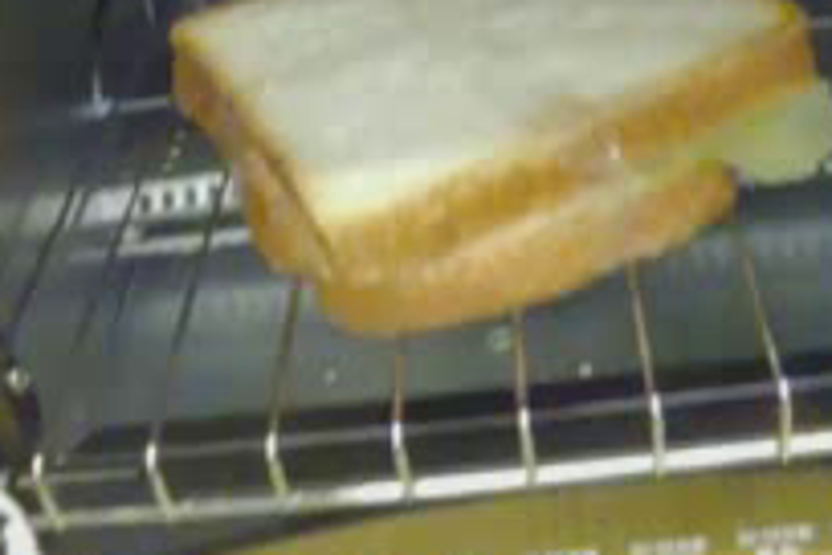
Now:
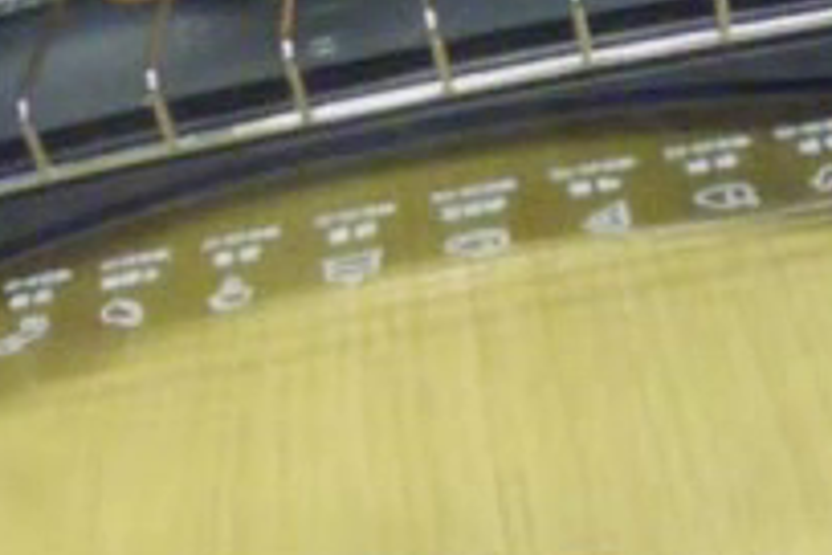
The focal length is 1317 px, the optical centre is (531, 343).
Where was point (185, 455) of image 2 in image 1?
out of view
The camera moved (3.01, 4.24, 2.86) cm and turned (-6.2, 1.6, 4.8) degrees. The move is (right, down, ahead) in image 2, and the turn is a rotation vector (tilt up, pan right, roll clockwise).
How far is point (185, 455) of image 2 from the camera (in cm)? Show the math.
In image 1: out of view, so can't triangulate
Estimated depth ≈ 23.7 cm
